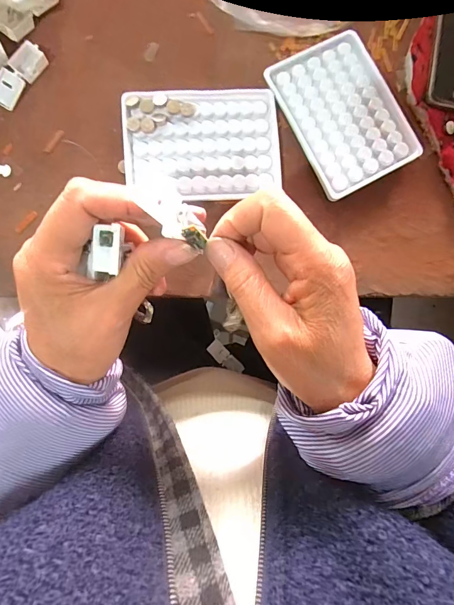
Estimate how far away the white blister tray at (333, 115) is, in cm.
32.5
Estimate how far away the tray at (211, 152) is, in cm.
31.4
